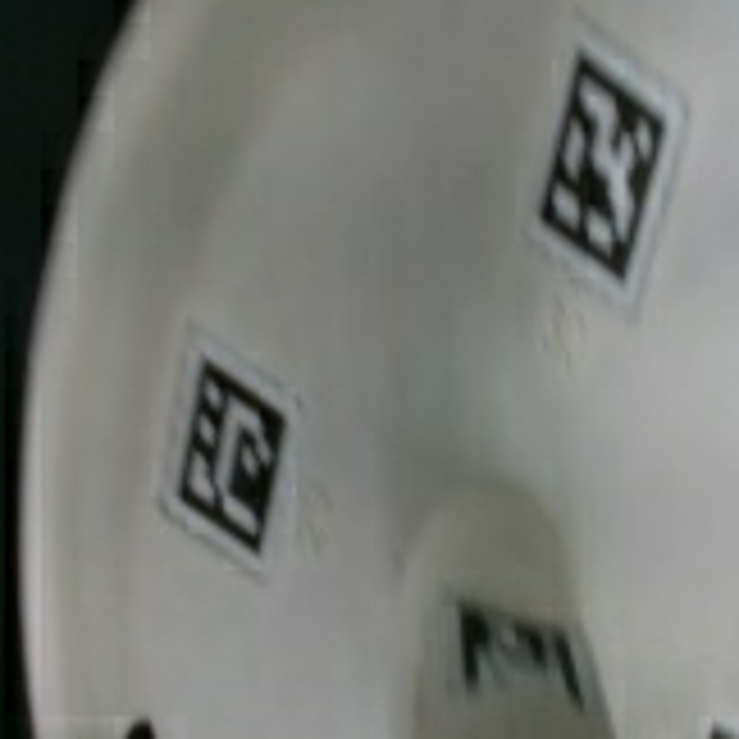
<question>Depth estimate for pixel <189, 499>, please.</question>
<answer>around 167 mm</answer>
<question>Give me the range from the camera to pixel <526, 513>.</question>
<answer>around 157 mm</answer>
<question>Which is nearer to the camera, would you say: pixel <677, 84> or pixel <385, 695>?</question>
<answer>pixel <677, 84></answer>
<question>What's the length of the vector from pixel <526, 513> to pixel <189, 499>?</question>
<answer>around 77 mm</answer>
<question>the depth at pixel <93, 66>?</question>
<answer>around 160 mm</answer>
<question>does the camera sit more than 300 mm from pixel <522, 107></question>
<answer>no</answer>
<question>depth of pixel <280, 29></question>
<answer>around 150 mm</answer>
